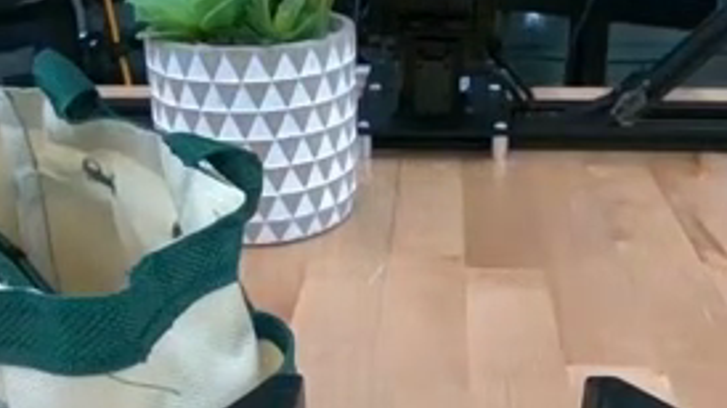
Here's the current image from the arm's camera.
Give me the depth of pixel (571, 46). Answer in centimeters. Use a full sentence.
Pixel (571, 46) sits 116.4 cm from the camera.
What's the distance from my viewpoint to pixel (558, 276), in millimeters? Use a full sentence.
From where the picture was taken, pixel (558, 276) is about 509 mm away.
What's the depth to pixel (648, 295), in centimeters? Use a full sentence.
In camera coordinates, pixel (648, 295) has a depth of 48.7 cm.
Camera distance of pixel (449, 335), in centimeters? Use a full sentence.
From where the picture was taken, pixel (449, 335) is about 45.0 cm away.
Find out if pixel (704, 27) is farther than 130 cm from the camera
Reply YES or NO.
NO
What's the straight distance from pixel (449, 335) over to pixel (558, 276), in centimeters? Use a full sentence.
Going straight from pixel (449, 335) to pixel (558, 276) covers 9.5 cm.
